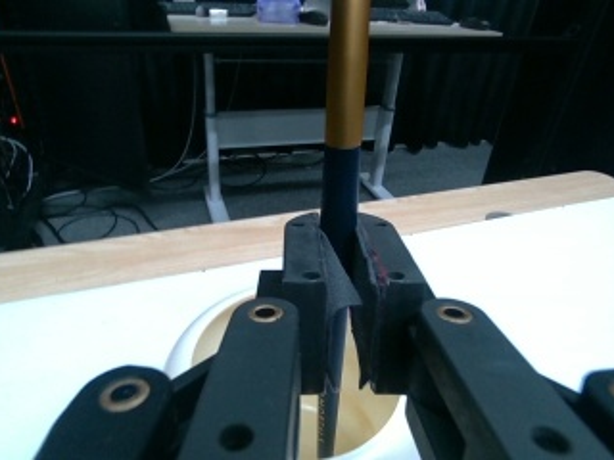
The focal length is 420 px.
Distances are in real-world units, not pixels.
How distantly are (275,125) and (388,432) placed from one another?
159.3 cm

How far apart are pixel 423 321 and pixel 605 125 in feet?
5.129

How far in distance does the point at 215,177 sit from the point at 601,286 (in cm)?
141.3

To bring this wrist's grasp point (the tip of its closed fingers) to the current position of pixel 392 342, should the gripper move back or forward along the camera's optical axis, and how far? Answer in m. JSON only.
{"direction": "back", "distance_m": 0.034}

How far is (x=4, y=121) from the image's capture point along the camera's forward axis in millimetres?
1459

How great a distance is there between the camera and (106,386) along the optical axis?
57 millimetres

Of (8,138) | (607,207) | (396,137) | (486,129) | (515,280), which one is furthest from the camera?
(486,129)

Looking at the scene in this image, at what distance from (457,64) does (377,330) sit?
2.393 m

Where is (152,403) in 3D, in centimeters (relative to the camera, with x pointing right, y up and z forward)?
(-2.1, -2.3, 5.5)

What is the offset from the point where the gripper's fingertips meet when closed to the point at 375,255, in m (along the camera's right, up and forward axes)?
(0.008, 0.002, -0.025)

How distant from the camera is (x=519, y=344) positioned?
30.0cm

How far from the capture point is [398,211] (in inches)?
18.83

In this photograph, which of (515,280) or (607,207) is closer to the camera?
(515,280)

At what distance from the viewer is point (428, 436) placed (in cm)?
7.0

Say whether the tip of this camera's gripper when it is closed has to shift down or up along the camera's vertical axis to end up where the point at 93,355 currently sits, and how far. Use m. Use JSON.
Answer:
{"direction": "down", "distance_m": 0.074}

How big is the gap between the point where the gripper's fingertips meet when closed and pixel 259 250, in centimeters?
29.1

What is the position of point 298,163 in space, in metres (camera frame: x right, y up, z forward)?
(-0.046, 0.339, 2.137)

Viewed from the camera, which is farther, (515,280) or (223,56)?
(223,56)

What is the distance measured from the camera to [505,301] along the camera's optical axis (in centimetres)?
33.6

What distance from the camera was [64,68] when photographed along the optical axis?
1.344 m

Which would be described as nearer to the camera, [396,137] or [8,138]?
[8,138]

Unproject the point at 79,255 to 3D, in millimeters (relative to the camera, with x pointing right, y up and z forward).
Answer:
(-210, -24, 376)

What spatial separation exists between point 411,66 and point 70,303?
2074 millimetres

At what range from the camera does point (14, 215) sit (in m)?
1.324

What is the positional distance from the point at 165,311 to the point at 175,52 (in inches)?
29.53

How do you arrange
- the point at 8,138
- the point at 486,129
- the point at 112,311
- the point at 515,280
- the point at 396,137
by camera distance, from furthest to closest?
1. the point at 486,129
2. the point at 396,137
3. the point at 8,138
4. the point at 515,280
5. the point at 112,311

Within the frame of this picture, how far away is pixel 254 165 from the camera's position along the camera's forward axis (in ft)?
6.842
